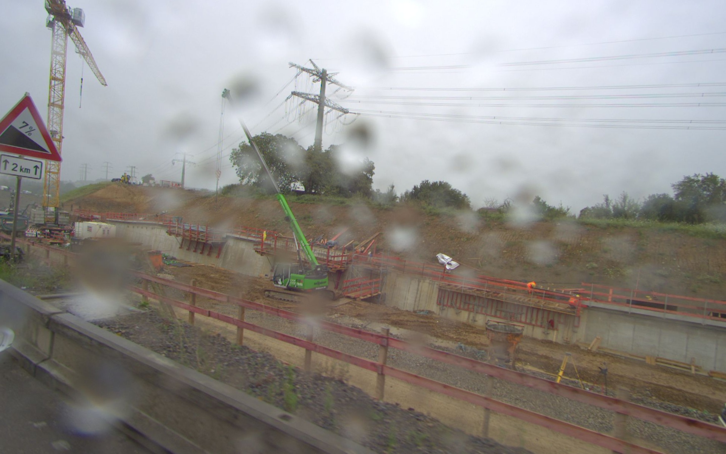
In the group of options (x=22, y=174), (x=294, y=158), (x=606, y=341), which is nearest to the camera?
(x=22, y=174)

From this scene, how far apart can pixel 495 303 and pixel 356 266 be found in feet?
40.1

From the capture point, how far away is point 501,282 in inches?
1188

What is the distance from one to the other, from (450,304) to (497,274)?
478 cm

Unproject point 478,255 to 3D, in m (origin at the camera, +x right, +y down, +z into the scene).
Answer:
(10.34, 1.60, 33.75)

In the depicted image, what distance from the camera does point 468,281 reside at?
30.1 m

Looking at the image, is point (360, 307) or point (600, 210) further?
point (600, 210)

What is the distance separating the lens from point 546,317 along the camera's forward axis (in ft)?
86.4

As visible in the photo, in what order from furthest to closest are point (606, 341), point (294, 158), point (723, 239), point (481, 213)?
point (294, 158) → point (481, 213) → point (723, 239) → point (606, 341)

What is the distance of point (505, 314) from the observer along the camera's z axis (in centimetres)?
2780

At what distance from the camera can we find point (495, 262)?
32364 millimetres

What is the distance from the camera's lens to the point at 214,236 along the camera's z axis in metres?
48.0

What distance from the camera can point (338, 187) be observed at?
7307 cm

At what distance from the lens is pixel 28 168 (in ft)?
21.6

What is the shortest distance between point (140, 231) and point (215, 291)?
43278 millimetres

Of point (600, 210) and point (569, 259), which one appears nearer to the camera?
point (569, 259)

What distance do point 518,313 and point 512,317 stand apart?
52cm

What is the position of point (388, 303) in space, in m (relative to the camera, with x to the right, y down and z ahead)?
(2.14, 5.64, 33.10)

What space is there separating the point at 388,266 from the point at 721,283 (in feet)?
78.2

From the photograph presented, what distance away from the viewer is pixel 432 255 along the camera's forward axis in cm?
3556

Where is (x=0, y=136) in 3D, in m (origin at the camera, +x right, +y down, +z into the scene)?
(-6.09, -1.62, 6.23)

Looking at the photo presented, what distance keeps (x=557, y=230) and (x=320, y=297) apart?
22378mm
